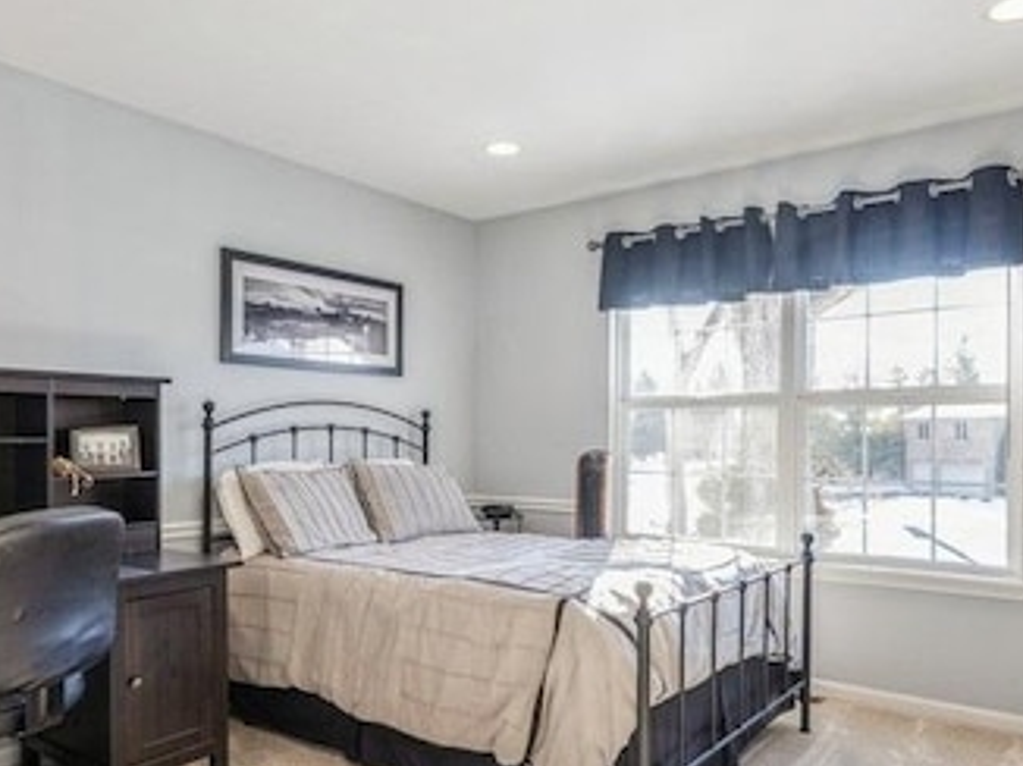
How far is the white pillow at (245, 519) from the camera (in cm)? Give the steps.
Endpoints: (221, 471), (256, 557)
Physical size ≈ 37.7 cm
Size in pixels = √((256 - 221)² + (557 - 471)²) = 93 px
Focal length ≈ 860 px
Depth = focal length × physical size / size in pixels = 860 × 37.7 / 93 = 348.6 cm
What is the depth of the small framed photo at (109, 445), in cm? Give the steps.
Endpoints: (68, 448), (141, 448)
Physical size ≈ 27.2 cm
Size in pixels = 141 - 68 = 73 px
Depth = focal length × physical size / size in pixels = 860 × 27.2 / 73 = 320.4 cm
